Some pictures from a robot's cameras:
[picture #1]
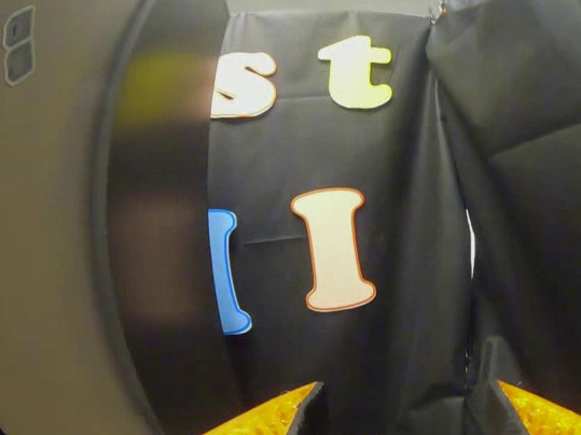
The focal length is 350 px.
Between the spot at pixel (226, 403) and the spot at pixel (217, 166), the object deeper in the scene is the spot at pixel (217, 166).
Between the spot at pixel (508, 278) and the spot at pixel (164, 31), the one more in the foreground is the spot at pixel (164, 31).
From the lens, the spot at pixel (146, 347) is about two hundred eighty-one millimetres away.
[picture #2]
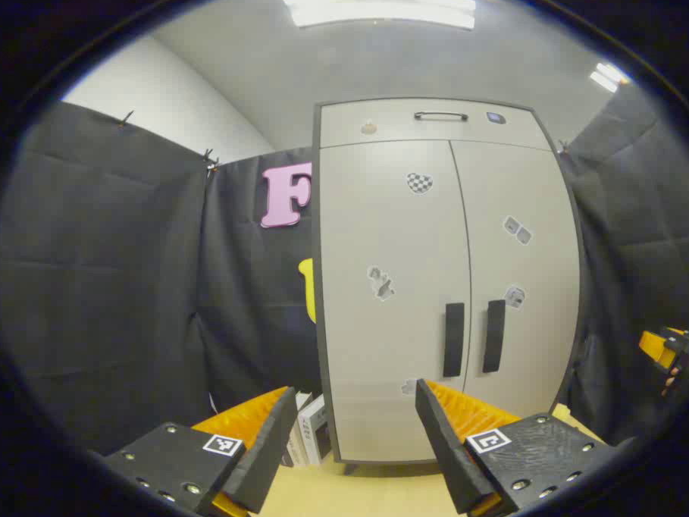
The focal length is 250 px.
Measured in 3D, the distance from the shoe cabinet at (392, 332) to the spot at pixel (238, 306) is seven hundred seventy-one millimetres.
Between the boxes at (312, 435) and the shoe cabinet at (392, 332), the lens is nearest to the shoe cabinet.
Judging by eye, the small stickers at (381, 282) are four hundred seven millimetres from the camera.
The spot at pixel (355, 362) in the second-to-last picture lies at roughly seven hundred forty-two millimetres from the camera.
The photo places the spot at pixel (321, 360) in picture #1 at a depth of seven hundred thirty-nine millimetres.
